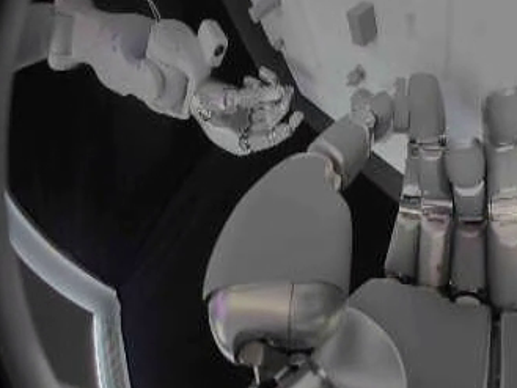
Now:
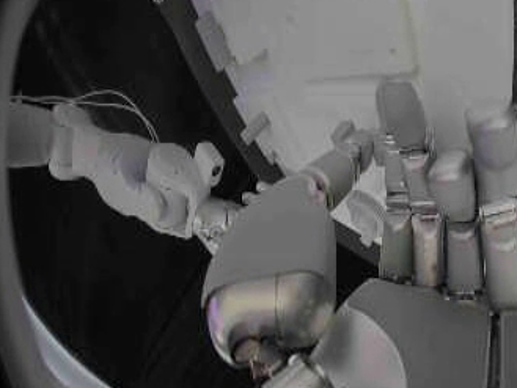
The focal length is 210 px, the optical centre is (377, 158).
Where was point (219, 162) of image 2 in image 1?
[222, 42]
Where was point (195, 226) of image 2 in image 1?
[193, 106]
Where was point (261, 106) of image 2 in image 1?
out of view
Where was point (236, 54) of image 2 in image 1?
out of view
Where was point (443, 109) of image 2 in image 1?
[476, 10]
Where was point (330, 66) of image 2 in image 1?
out of view
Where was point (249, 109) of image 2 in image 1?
out of view
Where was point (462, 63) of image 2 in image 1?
out of view
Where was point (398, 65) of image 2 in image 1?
out of view
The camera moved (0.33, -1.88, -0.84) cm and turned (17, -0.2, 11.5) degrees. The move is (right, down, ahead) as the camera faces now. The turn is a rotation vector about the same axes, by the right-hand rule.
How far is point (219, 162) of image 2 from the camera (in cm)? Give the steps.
Same point in image 1: (222, 42)
Lens distortion: too large to triangulate
Depth by eye ≈ 26.6 cm
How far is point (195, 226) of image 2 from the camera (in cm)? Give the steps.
Same point in image 1: (193, 106)
Lens distortion: too large to triangulate
Depth by eye ≈ 23.4 cm
